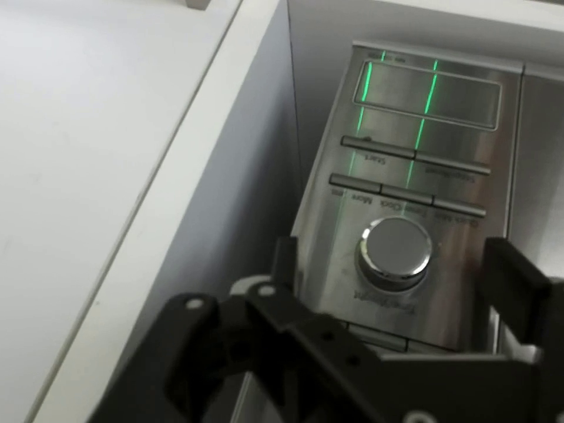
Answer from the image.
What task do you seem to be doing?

You seem to be reaching toward an appliance's control panel, perhaps to turn its dial or press a button.

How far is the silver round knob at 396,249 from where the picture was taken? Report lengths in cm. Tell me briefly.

Depth: 16.4 centimeters.

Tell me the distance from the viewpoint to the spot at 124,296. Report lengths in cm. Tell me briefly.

16.3 centimeters from the camera.

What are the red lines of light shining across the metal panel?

The lines of light on the panel are green, not red, and look like laser lines.

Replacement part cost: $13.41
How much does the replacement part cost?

$13.41

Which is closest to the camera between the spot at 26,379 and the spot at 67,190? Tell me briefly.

That's the spot at 26,379.

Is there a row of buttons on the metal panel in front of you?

Yes, the panel has rows of narrow buttons.

